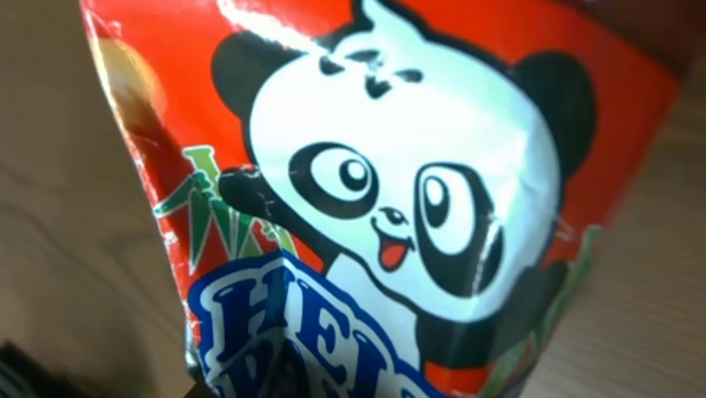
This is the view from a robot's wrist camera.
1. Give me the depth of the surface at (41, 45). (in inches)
22.5 in.
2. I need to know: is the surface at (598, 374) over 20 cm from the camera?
Yep.
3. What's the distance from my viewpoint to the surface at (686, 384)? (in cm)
27.4 cm.
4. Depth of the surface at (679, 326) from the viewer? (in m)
0.277 m.
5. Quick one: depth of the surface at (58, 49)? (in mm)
555 mm.
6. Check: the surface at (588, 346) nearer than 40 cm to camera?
Yep.
